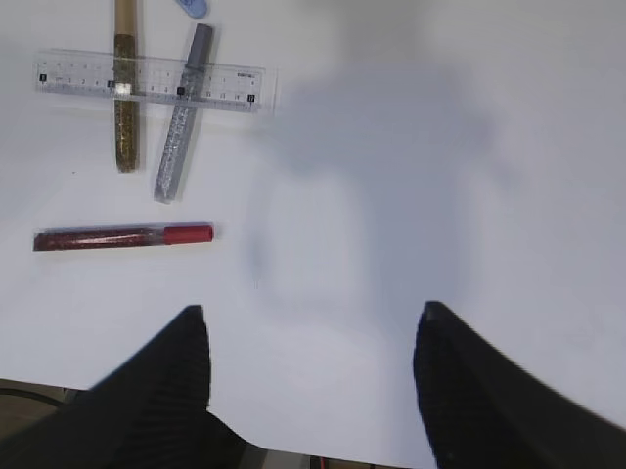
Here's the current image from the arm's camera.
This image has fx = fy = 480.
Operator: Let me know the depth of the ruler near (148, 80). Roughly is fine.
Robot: Roughly 35 cm
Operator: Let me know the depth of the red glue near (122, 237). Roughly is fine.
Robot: Roughly 35 cm
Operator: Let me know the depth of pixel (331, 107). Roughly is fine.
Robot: Roughly 35 cm
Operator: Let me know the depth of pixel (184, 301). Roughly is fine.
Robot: Roughly 36 cm
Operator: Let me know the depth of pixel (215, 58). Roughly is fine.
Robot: Roughly 35 cm
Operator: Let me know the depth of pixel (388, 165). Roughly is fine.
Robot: Roughly 35 cm
